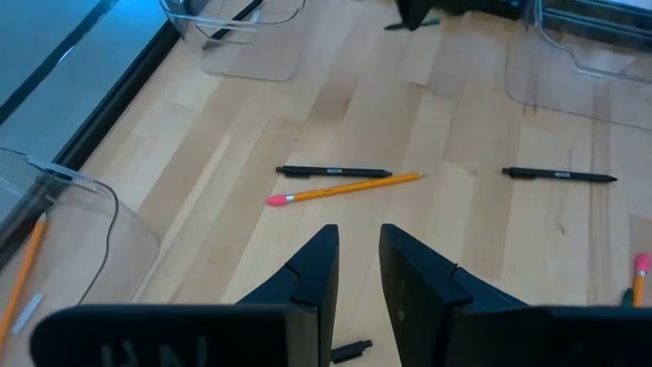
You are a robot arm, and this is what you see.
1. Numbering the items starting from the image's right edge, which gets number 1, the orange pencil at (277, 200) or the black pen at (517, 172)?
The black pen.
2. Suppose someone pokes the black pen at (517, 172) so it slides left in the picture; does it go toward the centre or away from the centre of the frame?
Toward the centre.
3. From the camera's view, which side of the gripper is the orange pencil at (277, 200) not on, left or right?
Right.
